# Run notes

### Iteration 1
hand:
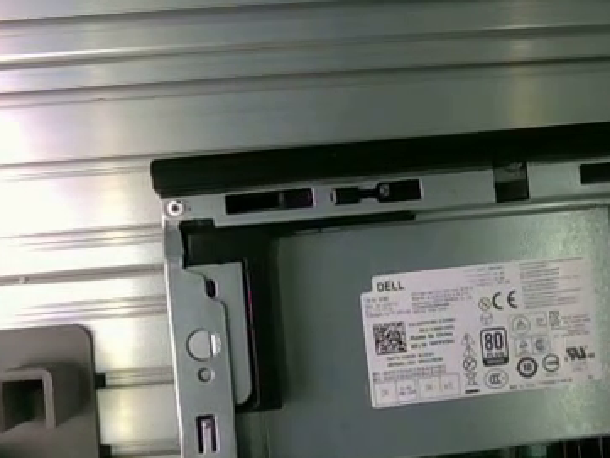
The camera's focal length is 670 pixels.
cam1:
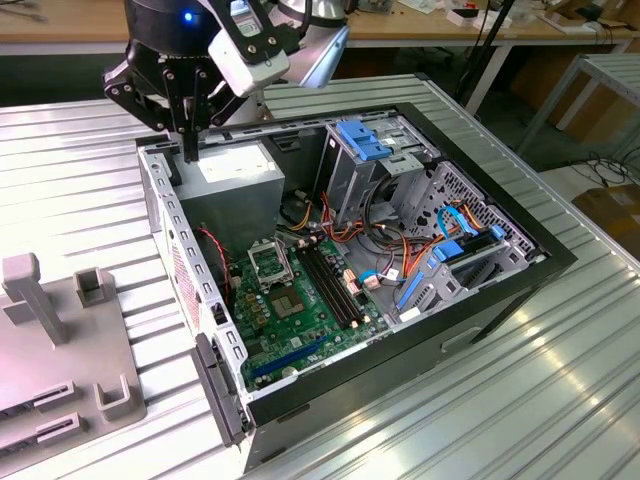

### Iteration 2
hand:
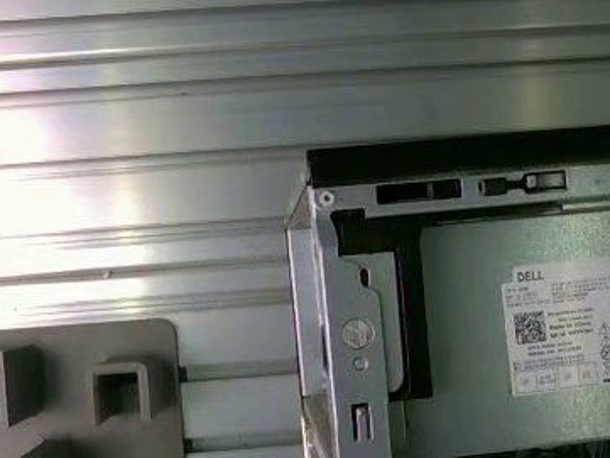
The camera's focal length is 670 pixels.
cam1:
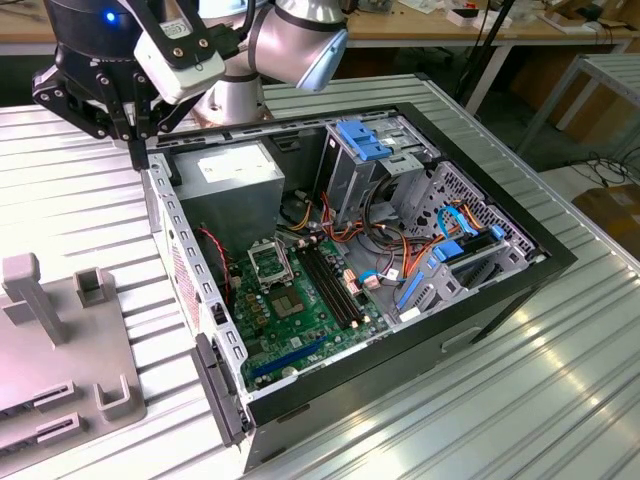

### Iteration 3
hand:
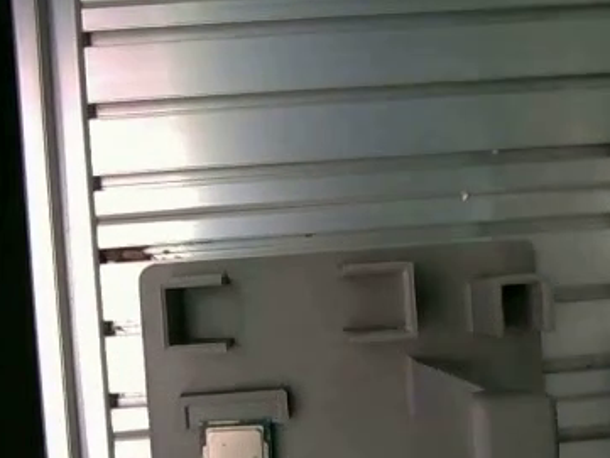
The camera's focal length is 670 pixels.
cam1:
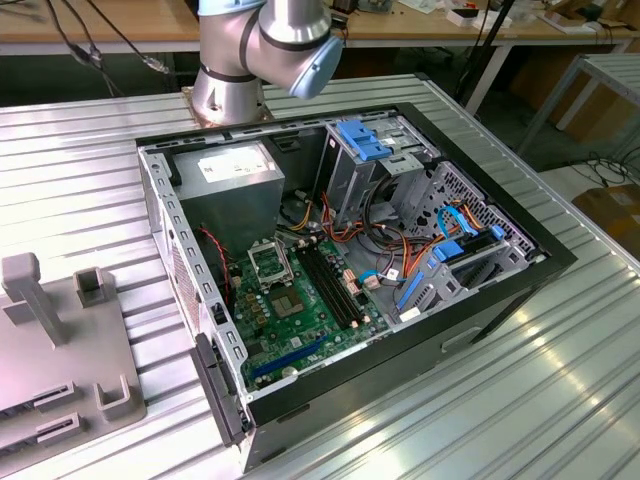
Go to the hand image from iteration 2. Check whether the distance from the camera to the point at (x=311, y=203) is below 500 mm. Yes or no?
yes
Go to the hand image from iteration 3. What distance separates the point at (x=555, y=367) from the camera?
374 mm
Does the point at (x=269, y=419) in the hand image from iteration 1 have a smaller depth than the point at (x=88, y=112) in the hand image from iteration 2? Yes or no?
yes
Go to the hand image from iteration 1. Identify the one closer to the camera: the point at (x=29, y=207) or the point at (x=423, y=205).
the point at (x=423, y=205)
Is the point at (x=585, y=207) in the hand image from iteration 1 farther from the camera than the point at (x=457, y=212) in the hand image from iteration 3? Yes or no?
no
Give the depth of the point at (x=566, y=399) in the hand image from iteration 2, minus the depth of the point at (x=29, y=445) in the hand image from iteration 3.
-927 mm
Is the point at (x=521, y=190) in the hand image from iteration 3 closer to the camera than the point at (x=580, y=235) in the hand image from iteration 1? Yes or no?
no
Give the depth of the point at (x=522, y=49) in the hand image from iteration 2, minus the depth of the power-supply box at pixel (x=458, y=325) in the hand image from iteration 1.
173 mm
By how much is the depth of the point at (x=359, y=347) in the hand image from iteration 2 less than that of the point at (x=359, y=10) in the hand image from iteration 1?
186 mm
